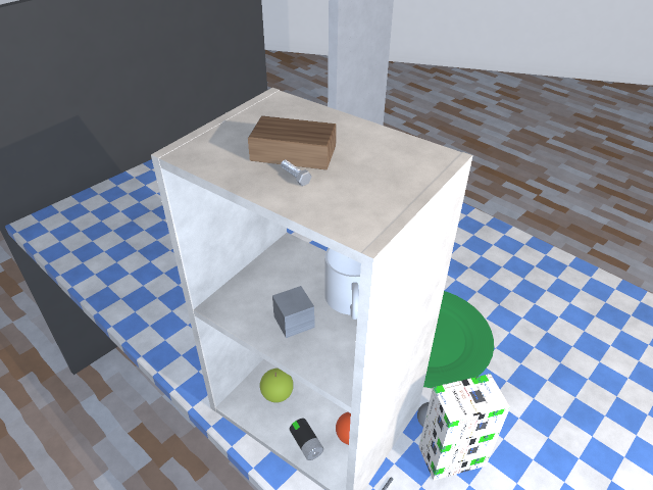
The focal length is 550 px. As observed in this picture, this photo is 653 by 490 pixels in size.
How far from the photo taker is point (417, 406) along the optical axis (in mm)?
982

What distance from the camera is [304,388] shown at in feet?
3.311

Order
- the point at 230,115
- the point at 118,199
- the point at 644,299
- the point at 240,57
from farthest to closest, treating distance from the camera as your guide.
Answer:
the point at 240,57, the point at 118,199, the point at 644,299, the point at 230,115

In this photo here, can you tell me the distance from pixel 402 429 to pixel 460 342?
24.4cm

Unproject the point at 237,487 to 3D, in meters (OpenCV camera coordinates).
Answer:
(-0.247, 0.670, 1.507)

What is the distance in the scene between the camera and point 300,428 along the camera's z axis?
2.994 ft

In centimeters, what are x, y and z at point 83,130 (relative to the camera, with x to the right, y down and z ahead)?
(-63.1, -29.8, 141.5)

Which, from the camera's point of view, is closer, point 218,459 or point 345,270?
point 345,270

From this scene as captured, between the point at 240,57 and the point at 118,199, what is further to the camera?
the point at 240,57

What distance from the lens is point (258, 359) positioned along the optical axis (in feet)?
3.419

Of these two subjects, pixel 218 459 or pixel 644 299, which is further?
pixel 218 459

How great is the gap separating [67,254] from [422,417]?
2.963ft

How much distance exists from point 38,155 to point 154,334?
0.596 metres

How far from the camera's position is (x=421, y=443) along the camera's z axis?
3.009ft

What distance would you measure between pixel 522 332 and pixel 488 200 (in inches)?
58.30

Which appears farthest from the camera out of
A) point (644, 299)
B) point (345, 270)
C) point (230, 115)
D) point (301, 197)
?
point (644, 299)

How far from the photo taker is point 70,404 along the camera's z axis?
1.698 meters

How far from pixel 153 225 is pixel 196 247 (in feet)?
2.245

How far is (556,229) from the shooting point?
236.6 centimetres

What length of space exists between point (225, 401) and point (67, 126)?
0.848 meters

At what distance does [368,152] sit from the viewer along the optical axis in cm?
64.7

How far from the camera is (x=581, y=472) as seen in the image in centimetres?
90.6

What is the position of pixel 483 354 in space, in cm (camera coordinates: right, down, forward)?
(30.8, 21.5, 107.1)
